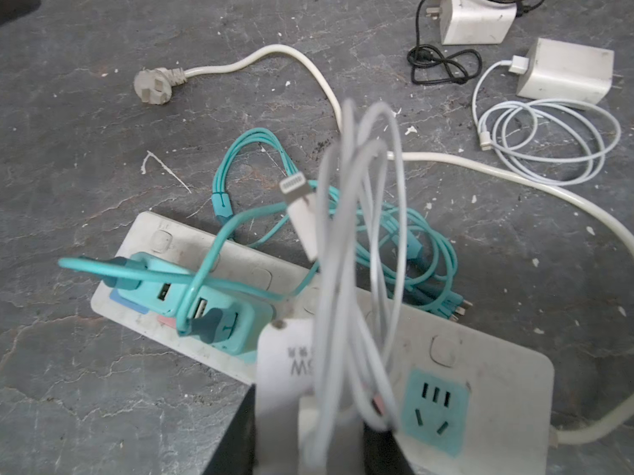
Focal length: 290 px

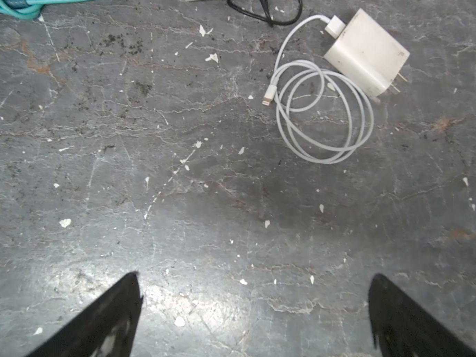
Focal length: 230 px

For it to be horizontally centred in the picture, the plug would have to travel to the left.
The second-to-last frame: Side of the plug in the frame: left.
